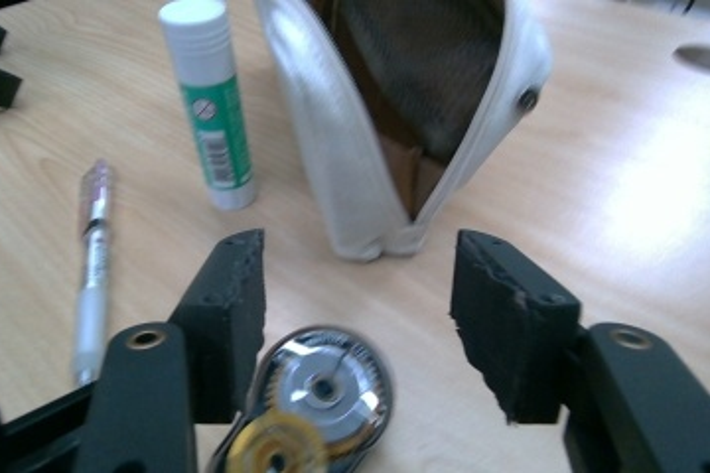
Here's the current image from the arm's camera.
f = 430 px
Before I do anything, I need to know how wide the green label is. Report lengths in inches.
0.9
which is deeper the pencil case or the glue stick
pencil case
what's the real distance the glue stick at [194, 18] to the green label at [213, 103]
Report lengths in inches.
1.3
